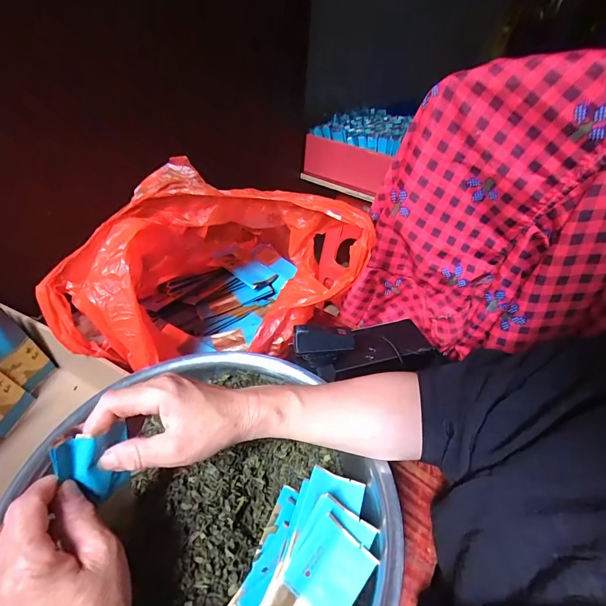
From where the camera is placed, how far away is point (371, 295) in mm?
581

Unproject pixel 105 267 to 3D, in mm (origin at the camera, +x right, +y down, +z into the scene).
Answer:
(-213, -38, 390)

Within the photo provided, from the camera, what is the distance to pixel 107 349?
0.448 m

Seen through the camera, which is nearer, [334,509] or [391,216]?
[334,509]

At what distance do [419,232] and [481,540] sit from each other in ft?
1.019

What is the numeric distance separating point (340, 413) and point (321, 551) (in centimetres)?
11.4

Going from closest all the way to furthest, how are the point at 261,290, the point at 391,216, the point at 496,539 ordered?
the point at 496,539 → the point at 391,216 → the point at 261,290

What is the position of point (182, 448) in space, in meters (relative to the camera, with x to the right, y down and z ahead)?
(-0.091, 0.109, 0.273)

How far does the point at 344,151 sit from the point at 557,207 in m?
0.658

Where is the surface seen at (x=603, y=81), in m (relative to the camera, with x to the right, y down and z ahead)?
(0.244, -0.180, 0.295)

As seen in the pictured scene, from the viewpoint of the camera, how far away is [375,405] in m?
0.343

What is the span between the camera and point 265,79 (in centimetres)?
78.8

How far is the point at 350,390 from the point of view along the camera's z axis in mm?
353

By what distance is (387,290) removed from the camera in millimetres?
546

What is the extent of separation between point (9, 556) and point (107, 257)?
274 millimetres

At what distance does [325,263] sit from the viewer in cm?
127.4

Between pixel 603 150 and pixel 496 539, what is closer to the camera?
pixel 496 539

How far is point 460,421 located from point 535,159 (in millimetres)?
265

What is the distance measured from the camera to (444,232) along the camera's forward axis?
0.435m

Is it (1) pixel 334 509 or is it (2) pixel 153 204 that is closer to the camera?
(1) pixel 334 509

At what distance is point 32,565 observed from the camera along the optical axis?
0.687 ft

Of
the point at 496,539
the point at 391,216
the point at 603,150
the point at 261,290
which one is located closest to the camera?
the point at 496,539

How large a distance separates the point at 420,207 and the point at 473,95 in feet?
0.387
